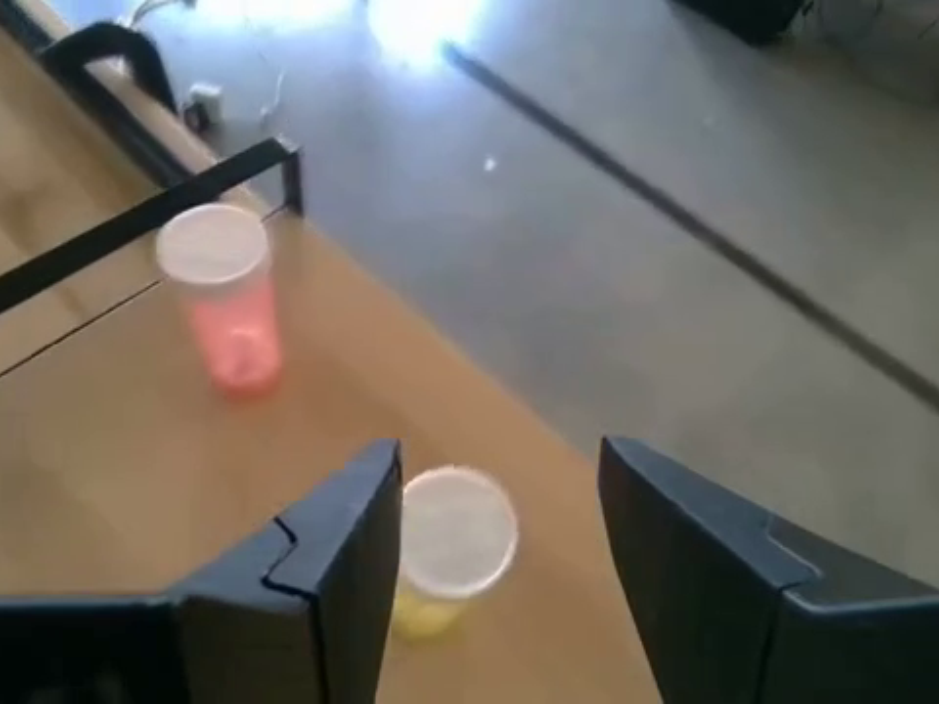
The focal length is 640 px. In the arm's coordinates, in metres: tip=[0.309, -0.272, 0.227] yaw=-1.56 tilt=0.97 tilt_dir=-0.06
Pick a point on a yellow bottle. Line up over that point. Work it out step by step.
Yellow bottle: pixel (448, 538)
Going straight down, the gripper lands at: (489, 512)
Offset right in the image ~ -0.008 m
Offset up in the image ~ -0.006 m
Image right, in the arm's axes = (cos(yaw), sin(yaw)) = (cos(-1.56), sin(-1.56)) = (0.011, -1.000)
Image up, in the arm's axes = (-sin(yaw), cos(yaw)) = (1.000, 0.011)
Move = offset right * image right + offset up * image up = -0.008 * (0.011, -1.000) + (-0.006) * (1.000, 0.011) = (-0.006, 0.008) m
Goal = tip + move = (0.309, -0.272) + (-0.006, 0.008) = (0.303, -0.264) m
Distance to move = sqrt((-0.006)**2 + 0.008**2) = 0.010 m
Lined up already (within 0.02 m)? 0.010 < 0.02, so yes
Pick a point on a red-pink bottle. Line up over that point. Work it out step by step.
Red-pink bottle: pixel (227, 294)
Going straight down, the gripper lands at: (489, 512)
Offset right in the image ~ -0.063 m
Offset up in the image ~ 0.054 m
Image right, in the arm's axes = (cos(yaw), sin(yaw)) = (cos(-1.56), sin(-1.56)) = (0.011, -1.000)
Image up, in the arm's axes = (-sin(yaw), cos(yaw)) = (1.000, 0.011)
Move = offset right * image right + offset up * image up = -0.063 * (0.011, -1.000) + 0.054 * (1.000, 0.011) = (0.053, 0.064) m
Goal = tip + move = (0.309, -0.272) + (0.053, 0.064) = (0.362, -0.208) m
Distance to move = sqrt(0.053**2 + 0.064**2) = 0.083 m
Lined up already (within 0.02 m)? 0.083 >= 0.02, so no
